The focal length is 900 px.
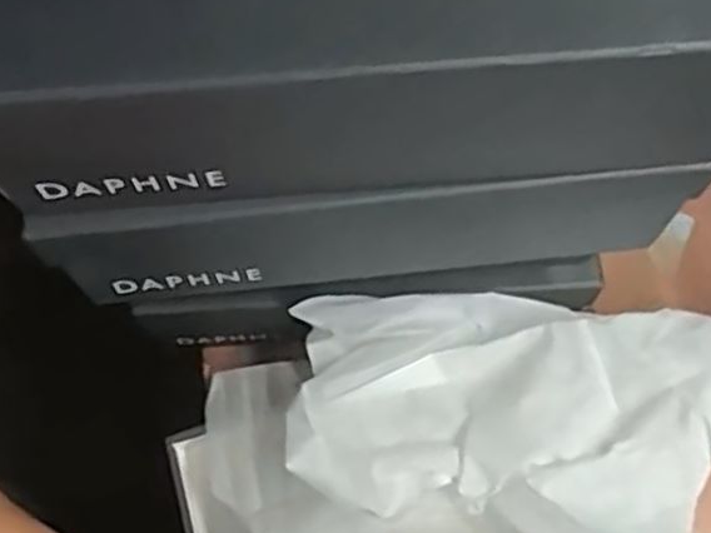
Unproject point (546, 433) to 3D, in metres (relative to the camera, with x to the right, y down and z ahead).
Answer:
(0.111, 0.096, 0.523)

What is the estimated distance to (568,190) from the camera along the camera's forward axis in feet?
1.296

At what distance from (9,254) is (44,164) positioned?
1251 mm

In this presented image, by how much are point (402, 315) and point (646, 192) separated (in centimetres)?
19.0

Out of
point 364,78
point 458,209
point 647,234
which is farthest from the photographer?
point 647,234

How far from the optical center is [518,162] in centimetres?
36.5

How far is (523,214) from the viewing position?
16.40 inches

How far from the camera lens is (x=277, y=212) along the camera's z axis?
385mm

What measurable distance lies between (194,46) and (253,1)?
2.6 cm

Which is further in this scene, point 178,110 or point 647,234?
point 647,234

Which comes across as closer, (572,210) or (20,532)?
(20,532)

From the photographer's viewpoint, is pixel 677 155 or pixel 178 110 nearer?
pixel 178 110

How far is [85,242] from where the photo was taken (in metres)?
0.388

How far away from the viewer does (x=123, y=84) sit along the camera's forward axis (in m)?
0.291

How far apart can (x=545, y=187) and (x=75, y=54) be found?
20.1cm

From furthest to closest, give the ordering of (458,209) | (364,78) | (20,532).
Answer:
(458,209), (20,532), (364,78)

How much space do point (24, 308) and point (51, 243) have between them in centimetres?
124.1

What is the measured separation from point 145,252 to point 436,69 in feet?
0.596

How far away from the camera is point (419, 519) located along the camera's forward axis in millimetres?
581

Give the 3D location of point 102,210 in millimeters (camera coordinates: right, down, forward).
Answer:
(-106, -24, 378)

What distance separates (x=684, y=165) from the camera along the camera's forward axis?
37.8 cm

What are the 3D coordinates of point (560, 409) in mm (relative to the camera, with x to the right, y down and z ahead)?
(119, 83, 525)

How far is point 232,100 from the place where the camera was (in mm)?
301
